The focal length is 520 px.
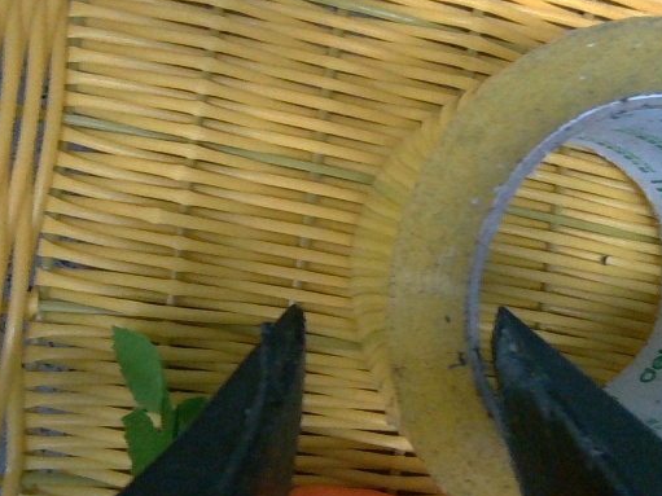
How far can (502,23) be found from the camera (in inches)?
5.50

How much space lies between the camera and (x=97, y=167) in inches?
5.09

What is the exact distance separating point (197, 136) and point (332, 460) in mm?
93

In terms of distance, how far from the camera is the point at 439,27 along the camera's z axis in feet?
0.454

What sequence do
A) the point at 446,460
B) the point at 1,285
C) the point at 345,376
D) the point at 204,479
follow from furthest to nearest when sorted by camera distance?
the point at 345,376, the point at 1,285, the point at 446,460, the point at 204,479

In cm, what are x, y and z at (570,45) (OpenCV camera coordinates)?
(4.3, -3.7, 9.1)

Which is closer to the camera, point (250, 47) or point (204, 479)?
point (204, 479)

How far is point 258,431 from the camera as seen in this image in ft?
0.226

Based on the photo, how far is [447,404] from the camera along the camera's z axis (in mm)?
92

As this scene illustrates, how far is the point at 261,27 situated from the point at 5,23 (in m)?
0.057

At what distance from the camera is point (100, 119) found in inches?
5.08

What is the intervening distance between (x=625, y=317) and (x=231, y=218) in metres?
0.117

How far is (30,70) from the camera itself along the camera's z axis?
0.118 m

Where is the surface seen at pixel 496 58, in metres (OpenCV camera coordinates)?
(0.046, -0.053, 0.140)

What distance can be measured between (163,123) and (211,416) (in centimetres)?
8.5

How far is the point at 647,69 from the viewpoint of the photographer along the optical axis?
0.093 meters

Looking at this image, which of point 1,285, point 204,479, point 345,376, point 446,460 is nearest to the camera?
point 204,479

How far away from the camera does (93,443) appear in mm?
133

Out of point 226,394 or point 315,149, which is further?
point 315,149

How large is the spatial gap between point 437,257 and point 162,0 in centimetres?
9.7

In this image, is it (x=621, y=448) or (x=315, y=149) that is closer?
(x=621, y=448)

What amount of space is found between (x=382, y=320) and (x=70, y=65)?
10.0 centimetres

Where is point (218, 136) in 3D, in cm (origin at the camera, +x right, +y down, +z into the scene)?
(-2.9, -2.9, 13.2)
